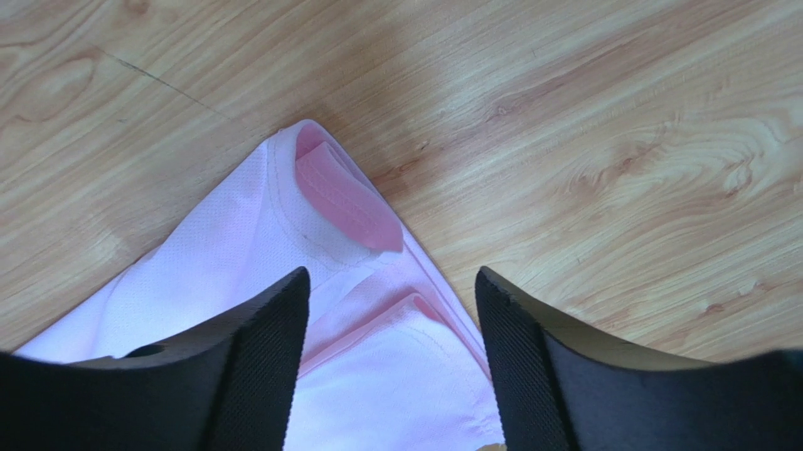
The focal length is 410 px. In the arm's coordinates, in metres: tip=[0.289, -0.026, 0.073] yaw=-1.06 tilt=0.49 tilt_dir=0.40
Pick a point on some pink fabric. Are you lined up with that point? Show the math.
Pink fabric: pixel (394, 390)
Where the gripper would land: (390, 222)
Gap right in the picture ≈ 0.001 m
Gap up in the picture ≈ -0.122 m
Picture right, in the arm's axes = (cos(yaw), sin(yaw)) = (cos(-1.06), sin(-1.06)) = (0.489, -0.872)
Picture up, in the arm's axes = (-sin(yaw), cos(yaw)) = (0.872, 0.489)
Move = gap right × picture right + gap up × picture up = 0.001 × (0.489, -0.872) + (-0.122) × (0.872, 0.489) = (-0.106, -0.061) m
Goal = tip + move = (0.289, -0.026) + (-0.106, -0.061) = (0.183, -0.087) m
Distance to move = √((-0.106)² + (-0.061)²) = 0.122 m
Lined up (within 0.02 m)? 0.122 ≥ 0.02, so no
